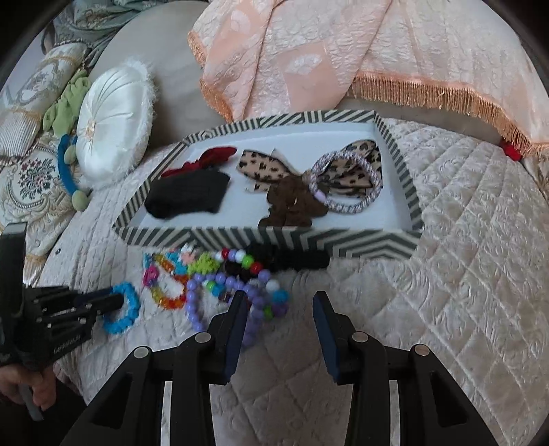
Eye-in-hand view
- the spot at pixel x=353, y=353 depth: 2.8 in
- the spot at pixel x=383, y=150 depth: 8.7 in
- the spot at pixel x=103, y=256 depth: 9.9 in
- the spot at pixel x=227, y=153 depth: 10.5 in
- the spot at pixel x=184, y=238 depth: 7.2 in
